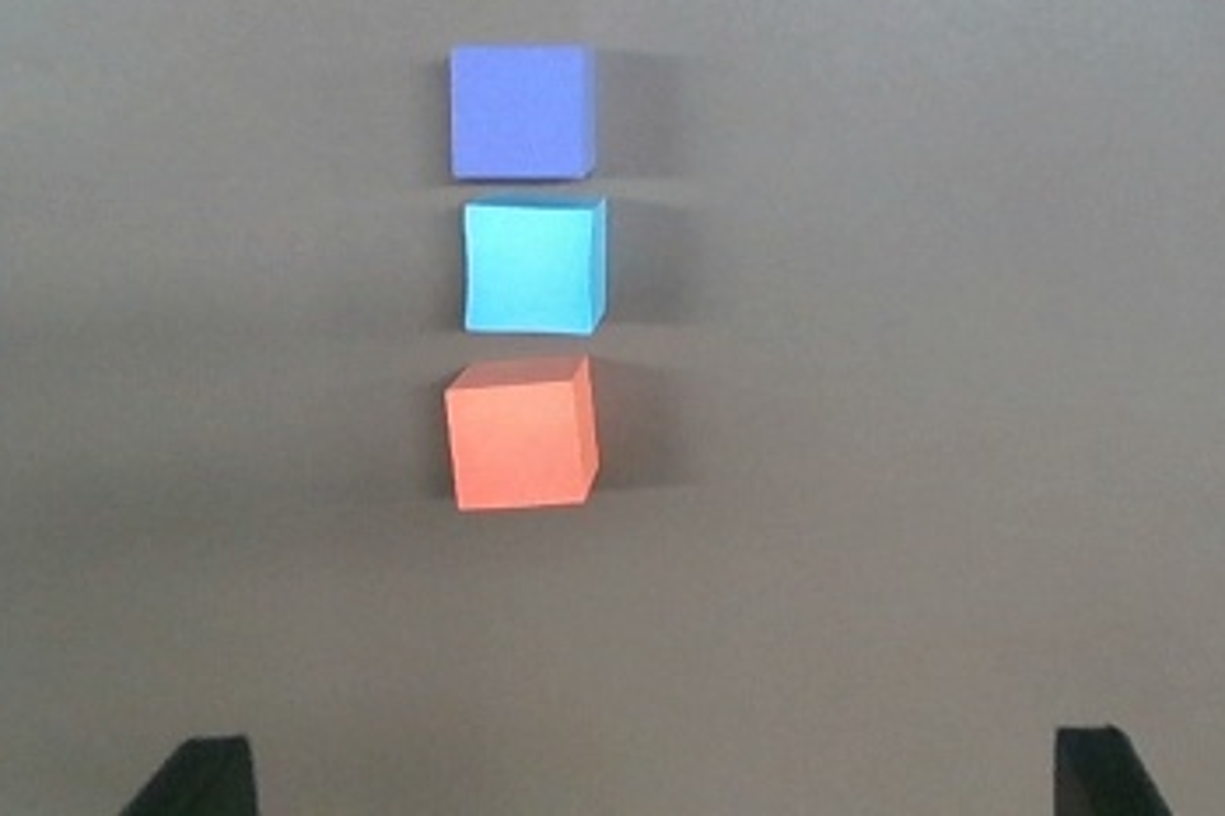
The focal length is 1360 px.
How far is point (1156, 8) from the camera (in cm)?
67.6
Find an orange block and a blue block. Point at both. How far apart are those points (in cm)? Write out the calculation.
Orange block: pixel (523, 415), depth: about 65.2 cm
Blue block: pixel (523, 99), depth: about 62.4 cm
Offset in the image plane: about 14.8 cm
Depth offset = 65.2 - 62.4 = 2.8 cm
Straight-line distance = sqrt(offset in the image plane^2 + depth offset^2) = sqrt(14.8^2 + 2.8^2) = 15.1 cm
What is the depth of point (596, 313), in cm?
65.3
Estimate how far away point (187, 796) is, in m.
0.13
